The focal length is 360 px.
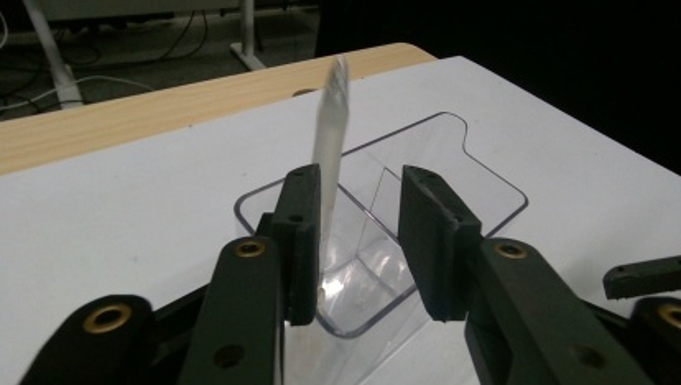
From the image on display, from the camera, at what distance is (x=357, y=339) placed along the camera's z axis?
99 millimetres

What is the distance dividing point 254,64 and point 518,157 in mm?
1579

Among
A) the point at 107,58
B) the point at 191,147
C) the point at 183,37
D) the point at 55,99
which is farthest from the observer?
the point at 183,37

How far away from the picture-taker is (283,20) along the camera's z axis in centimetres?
221.8

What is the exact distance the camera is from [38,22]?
44.93 inches

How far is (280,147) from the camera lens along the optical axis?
1.008ft

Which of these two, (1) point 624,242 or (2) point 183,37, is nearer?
(1) point 624,242

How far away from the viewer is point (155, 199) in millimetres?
246

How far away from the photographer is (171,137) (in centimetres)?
29.4

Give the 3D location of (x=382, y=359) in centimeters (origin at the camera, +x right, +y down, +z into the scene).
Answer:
(2.3, 9.1, 19.5)

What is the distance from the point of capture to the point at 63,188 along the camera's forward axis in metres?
0.240

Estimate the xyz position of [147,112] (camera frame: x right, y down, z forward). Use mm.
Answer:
(-187, -77, 342)

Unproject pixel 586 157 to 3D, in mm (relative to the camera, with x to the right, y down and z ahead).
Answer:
(263, -38, 381)

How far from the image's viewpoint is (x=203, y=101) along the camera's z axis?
14.50 inches

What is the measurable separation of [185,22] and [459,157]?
224.2cm

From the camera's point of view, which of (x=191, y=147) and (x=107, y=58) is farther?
(x=107, y=58)

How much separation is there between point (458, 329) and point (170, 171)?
228mm

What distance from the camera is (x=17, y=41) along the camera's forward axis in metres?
1.700

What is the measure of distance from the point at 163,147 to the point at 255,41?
1873 mm

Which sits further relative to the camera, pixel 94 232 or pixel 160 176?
pixel 160 176

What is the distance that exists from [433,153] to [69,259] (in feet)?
0.724

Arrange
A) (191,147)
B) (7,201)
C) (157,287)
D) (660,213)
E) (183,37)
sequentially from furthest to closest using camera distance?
(183,37)
(660,213)
(191,147)
(7,201)
(157,287)
